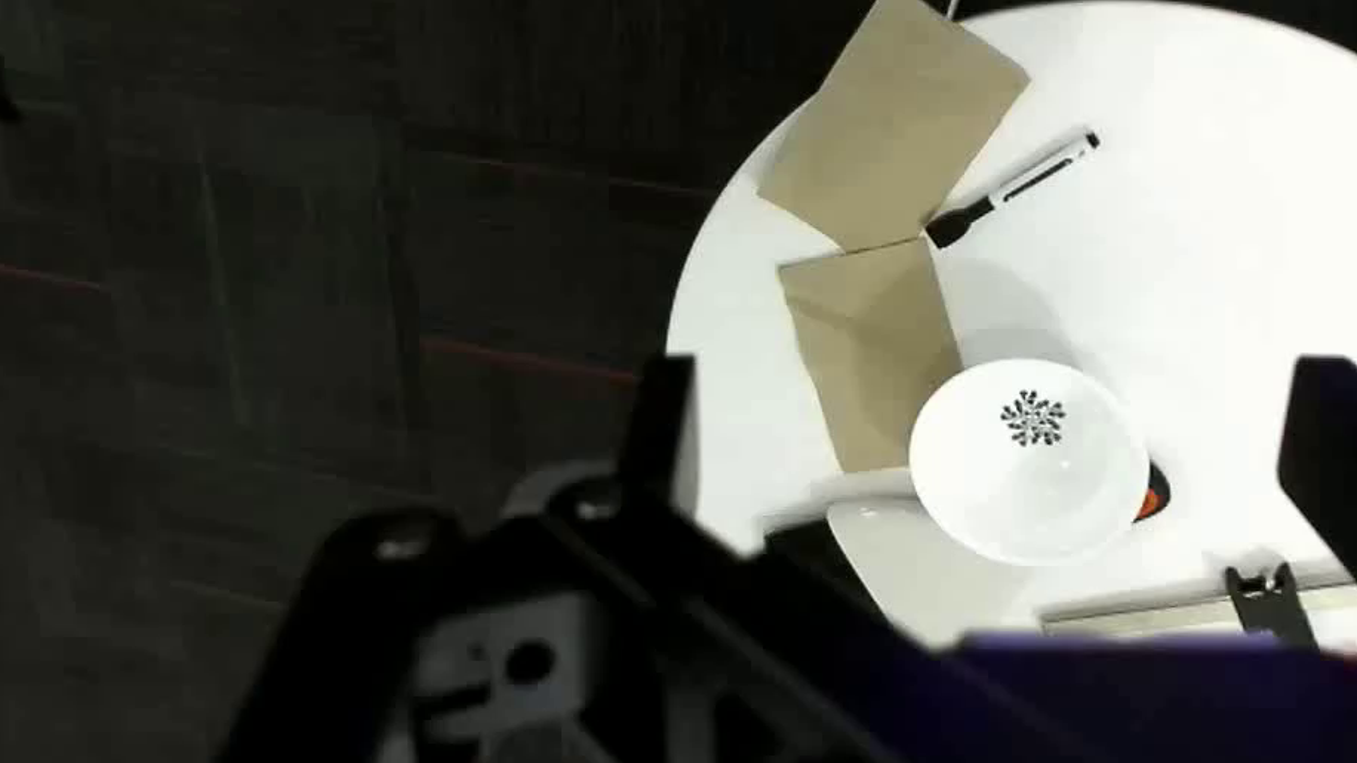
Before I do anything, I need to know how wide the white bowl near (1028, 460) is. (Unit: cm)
14.0cm.
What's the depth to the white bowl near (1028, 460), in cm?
72.7cm.
